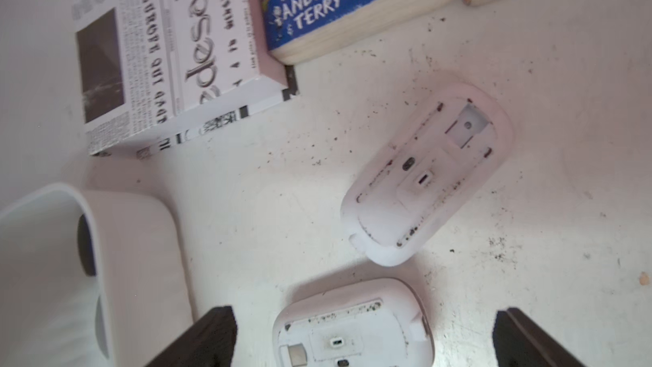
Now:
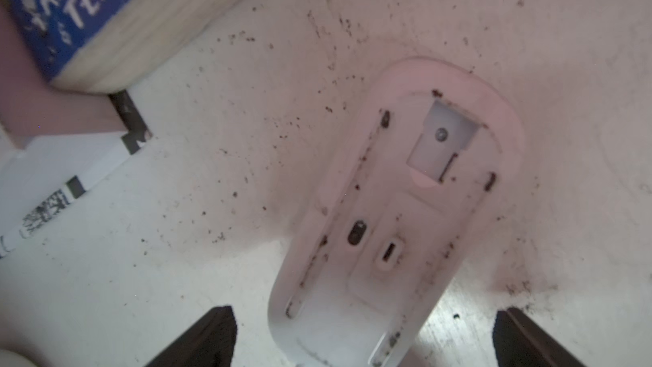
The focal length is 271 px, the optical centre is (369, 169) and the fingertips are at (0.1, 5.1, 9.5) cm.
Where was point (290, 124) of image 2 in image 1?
[381, 106]
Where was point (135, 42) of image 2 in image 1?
[317, 41]
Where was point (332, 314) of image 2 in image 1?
[382, 206]
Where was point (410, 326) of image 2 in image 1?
[424, 225]
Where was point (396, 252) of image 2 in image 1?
[427, 179]
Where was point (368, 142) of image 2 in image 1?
[427, 116]
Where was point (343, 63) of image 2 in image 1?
[422, 79]
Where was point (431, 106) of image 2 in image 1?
[465, 106]
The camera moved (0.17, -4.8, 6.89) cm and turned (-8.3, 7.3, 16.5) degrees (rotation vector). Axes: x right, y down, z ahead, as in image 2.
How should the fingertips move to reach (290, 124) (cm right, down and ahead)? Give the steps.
In image 1: (381, 106)
Lens distortion: small
With the camera's turn undone = (381, 106) rotated by (8.3, -7.3, -16.5) degrees = (321, 67)
Disparity in y = 67 - 124 = -57 px
Pixels from centre = 67 - 169 = -102 px
Depth = (focal length * move down - pixels from centre * move ahead) / disparity = (271 * (-4.8) - (-102) * 6.89) / (-57) = (-1300.8 - (-702.78)) / (-57) = -598.02 / (-57) = 10.5 cm
Right of the camera = (x - centre x) * depth / focal length = (290 - 369) * 10.5 / 271 = -3.1 cm
Down from the camera = (y - centre y) * depth / focal length = (124 - 169) * 10.5 / 271 = -1.7 cm
Offset = (right, down, depth) - fingertips = (-3.1, -1.7, 10.5) - (0.1, 5.1, 9.5) = (-3.2, -6.8, 1.0) cm
Between the fingers? no
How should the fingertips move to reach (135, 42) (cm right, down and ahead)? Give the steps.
In image 1: (317, 41)
Lens distortion: small
With the camera's turn undone = (317, 41) rotated by (8.3, -7.3, -16.5) degrees = (229, 11)
Disparity in x = 229 - 135 = 94 px
Pixels from centre = 229 - 369 = -140 px
Depth = (focal length * move right - pixels from centre * move ahead) / disparity = (271 * 0.17 - (-140) * 6.89) / 94 = (46.07 - (-964.6)) / 94 = 1010.67 / 94 = 10.8 cm
Right of the camera: about -9.4 cm
Down from the camera: about -4.7 cm
Offset = (right, down, depth) - fingertips = (-9.4, -4.7, 10.8) - (0.1, 5.1, 9.5) = (-9.5, -9.8, 1.3) cm
Between the fingers? no
